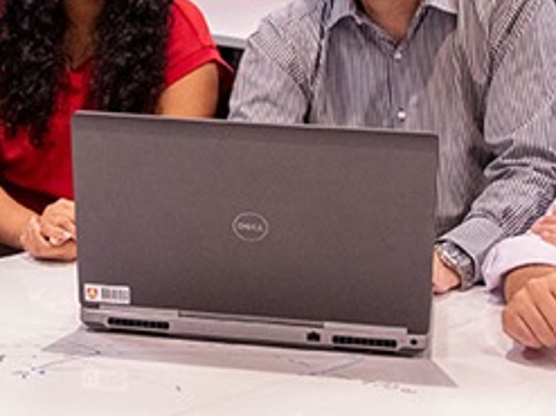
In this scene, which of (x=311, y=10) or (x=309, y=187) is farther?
(x=311, y=10)

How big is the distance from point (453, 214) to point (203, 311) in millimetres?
733

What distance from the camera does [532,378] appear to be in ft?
7.92

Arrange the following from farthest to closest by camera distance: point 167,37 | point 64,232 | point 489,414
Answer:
point 167,37 > point 64,232 > point 489,414

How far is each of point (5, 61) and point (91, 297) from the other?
918 millimetres

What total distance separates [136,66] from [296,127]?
41.2 inches

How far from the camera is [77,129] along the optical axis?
8.03 feet

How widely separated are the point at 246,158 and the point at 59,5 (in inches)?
45.0

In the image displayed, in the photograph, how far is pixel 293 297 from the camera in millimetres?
2473

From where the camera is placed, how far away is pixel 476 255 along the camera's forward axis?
2845 mm

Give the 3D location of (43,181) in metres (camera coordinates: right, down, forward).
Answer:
(-0.41, -0.05, 3.45)

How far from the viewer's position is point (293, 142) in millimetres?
2364

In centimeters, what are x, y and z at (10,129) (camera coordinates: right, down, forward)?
(-46, -13, 338)

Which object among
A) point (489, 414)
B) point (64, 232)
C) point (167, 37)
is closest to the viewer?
point (489, 414)

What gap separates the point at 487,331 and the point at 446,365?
17 centimetres

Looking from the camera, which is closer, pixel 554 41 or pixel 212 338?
pixel 212 338

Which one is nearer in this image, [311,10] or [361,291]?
[361,291]

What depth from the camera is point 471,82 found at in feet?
10.3

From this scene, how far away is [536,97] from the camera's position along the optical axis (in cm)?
310

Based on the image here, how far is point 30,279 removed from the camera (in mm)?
2811

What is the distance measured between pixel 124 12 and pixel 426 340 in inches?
45.7

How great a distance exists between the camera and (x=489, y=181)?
312cm

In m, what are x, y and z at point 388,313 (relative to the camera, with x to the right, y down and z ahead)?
(0.14, 0.13, 2.46)
